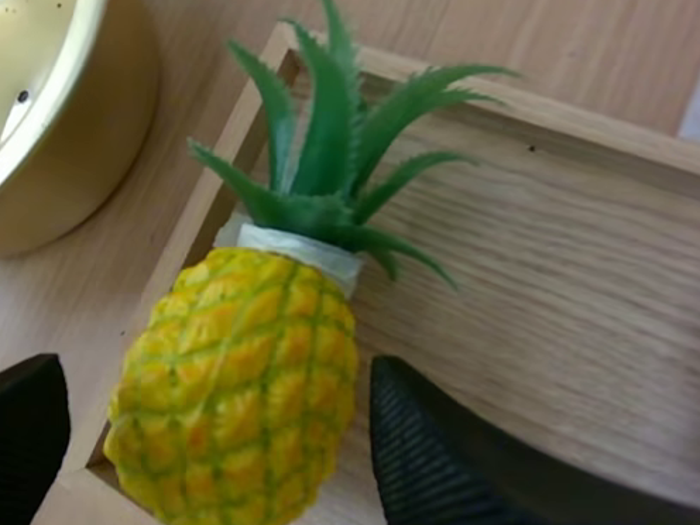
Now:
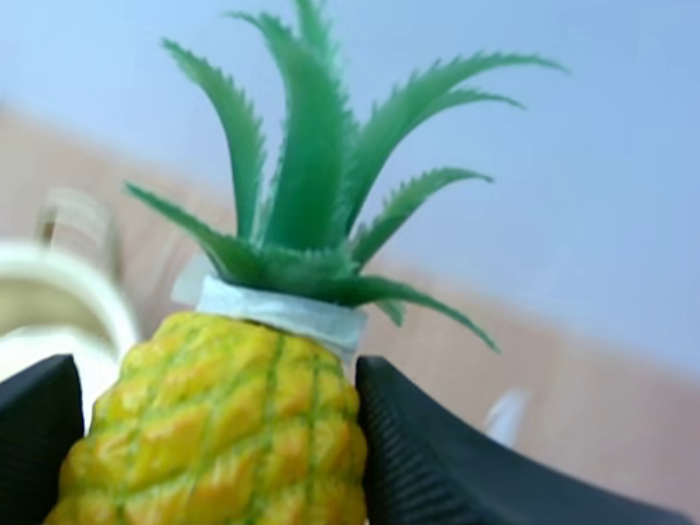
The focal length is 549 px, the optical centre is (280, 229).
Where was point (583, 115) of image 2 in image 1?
out of view
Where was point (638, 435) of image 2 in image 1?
out of view
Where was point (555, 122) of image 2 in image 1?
out of view
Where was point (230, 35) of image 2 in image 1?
out of view
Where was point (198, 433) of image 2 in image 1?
moved
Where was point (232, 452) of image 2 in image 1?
moved
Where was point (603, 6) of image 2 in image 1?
out of view
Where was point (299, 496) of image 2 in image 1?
moved
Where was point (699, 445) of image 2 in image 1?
out of view
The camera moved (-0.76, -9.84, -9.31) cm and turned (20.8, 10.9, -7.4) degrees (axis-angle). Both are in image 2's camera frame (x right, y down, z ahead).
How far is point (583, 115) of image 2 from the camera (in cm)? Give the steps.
Match in image 1: out of view, so can't triangulate
Estimated depth ≈ 22.3 cm
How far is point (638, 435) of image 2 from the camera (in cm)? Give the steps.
Match in image 1: out of view, so can't triangulate
Estimated depth ≈ 28.6 cm
